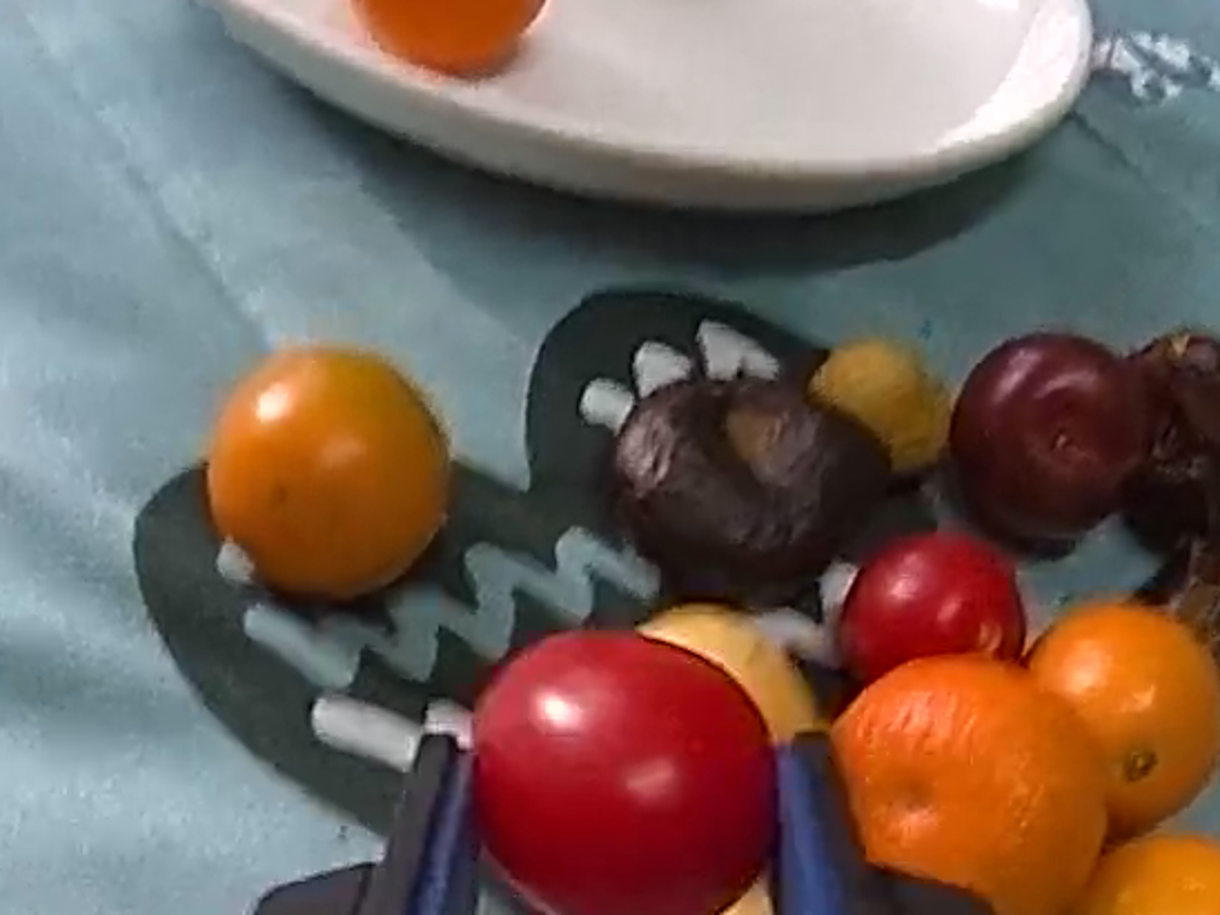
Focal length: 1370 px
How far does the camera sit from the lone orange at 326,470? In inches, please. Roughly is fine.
8 inches
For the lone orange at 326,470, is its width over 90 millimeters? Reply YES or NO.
NO
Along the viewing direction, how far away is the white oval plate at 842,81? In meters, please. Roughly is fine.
0.35 meters
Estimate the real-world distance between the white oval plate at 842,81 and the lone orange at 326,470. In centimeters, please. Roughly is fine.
20 centimeters
